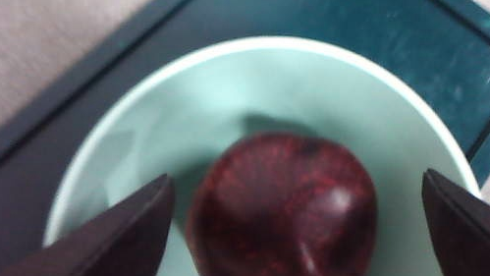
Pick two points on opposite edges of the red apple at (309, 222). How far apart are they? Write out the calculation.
Actual span ≈ 5.9 cm
Opposite edges: (188, 222), (375, 222)
Apparent span = 375 - 188 = 187 px
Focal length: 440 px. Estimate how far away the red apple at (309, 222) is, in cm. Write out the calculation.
Depth = focal length · actual span / apparent span = 440 · 5.9 / 187 = 13.9 cm
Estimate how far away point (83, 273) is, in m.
0.080
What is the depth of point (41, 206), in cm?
17.1
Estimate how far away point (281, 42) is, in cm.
14.8
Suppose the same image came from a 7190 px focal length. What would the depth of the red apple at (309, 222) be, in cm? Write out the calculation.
Depth = focal length · actual span / apparent span = 7190 · 5.9 / 187 = 226.9 cm
